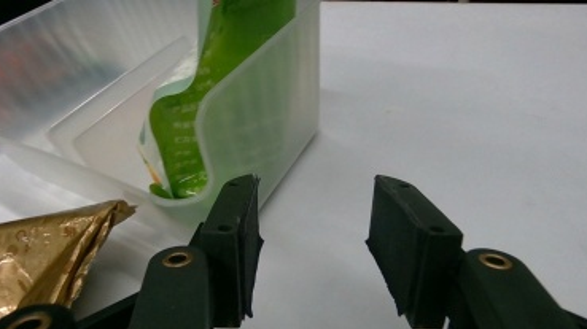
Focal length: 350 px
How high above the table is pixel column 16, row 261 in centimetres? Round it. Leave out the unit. 3
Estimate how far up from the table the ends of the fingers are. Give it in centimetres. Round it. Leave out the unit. 7
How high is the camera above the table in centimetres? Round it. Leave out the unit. 16
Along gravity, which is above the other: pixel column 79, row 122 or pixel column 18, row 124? pixel column 79, row 122
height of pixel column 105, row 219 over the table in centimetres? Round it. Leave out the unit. 4
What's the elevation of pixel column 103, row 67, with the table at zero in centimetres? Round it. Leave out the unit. 3
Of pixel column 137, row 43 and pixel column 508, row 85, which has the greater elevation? pixel column 137, row 43
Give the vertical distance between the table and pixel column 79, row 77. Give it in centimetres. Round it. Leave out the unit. 3
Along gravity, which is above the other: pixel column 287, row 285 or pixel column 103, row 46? pixel column 103, row 46
